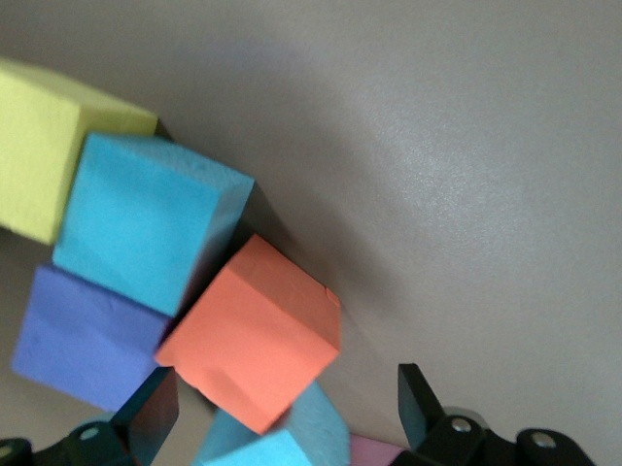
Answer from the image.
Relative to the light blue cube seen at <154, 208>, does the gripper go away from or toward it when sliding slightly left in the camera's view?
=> toward
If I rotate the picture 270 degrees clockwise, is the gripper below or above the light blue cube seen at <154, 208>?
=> above
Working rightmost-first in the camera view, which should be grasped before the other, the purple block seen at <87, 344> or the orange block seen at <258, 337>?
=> the orange block
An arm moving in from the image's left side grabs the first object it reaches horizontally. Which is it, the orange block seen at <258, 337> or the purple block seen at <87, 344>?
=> the purple block
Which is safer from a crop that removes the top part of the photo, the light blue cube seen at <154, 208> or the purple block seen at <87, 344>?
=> the purple block
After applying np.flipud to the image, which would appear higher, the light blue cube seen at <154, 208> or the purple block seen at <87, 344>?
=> the purple block
